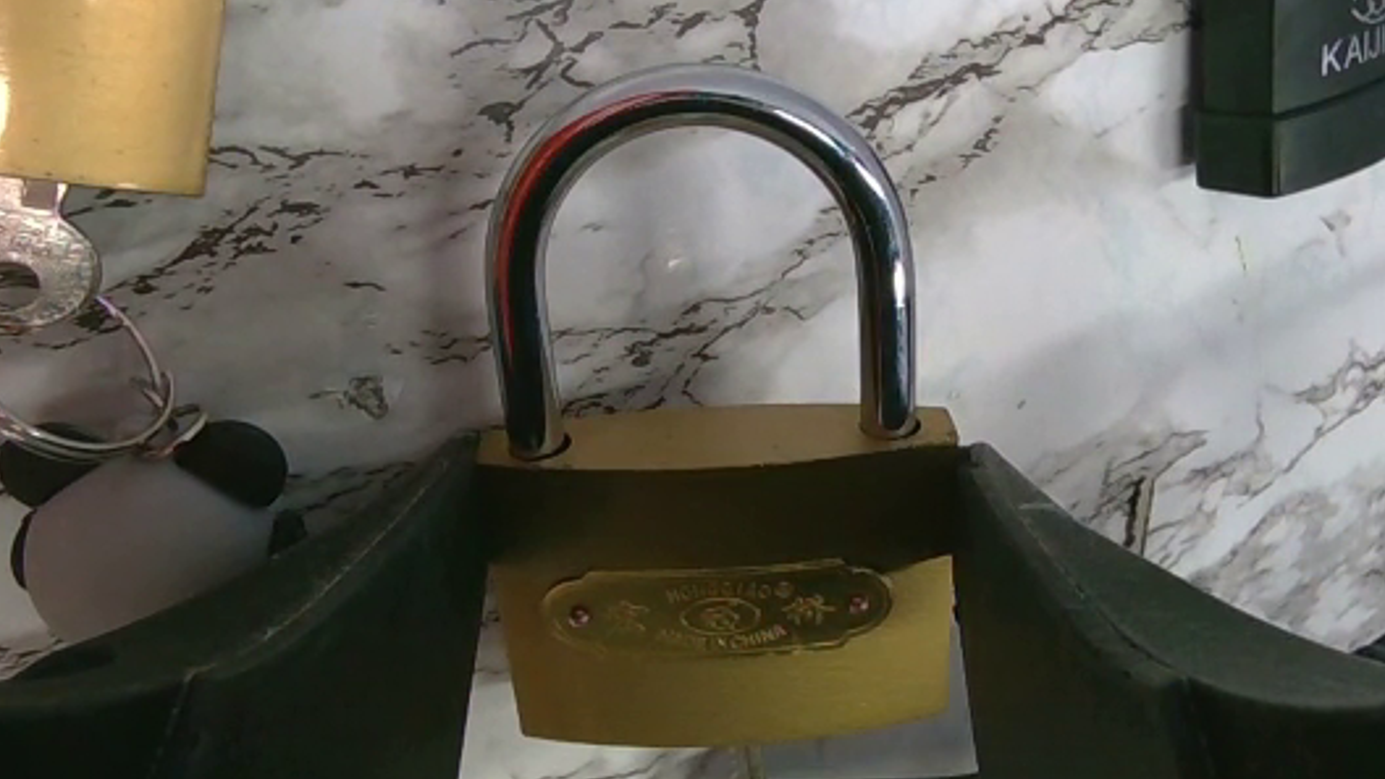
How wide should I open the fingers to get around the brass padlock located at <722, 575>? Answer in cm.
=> 5.4 cm.
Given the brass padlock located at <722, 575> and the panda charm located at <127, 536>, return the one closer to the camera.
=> The panda charm.
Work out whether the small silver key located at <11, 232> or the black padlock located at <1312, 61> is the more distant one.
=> The black padlock.
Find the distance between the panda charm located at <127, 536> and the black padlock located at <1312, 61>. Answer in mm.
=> 209 mm.
